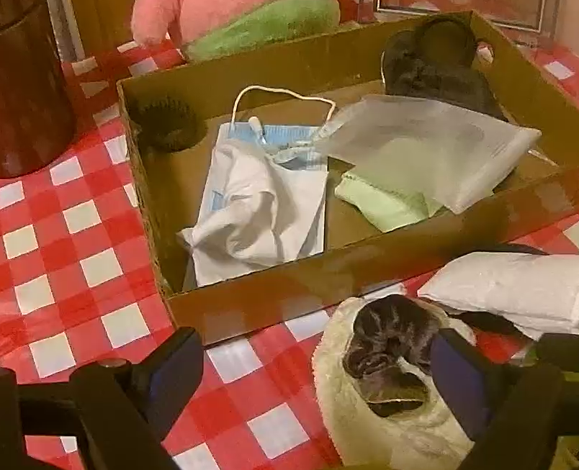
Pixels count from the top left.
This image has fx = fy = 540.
What's the camera depth reading for the spot at pixel (531, 72) in cm?
Answer:
roughly 42.2 cm
Estimate the camera's range to the spot at pixel (29, 318). (Unit: cm)
Answer:
roughly 35.1 cm
Camera-to-spot at pixel (363, 233) range in cm?
Answer:
roughly 38.4 cm
Say the depth of the spot at pixel (358, 355). (Unit: cm)
Answer:
roughly 26.6 cm
The spot at pixel (29, 236) further away than the spot at pixel (325, 114)? Answer yes or no.
Answer:
no
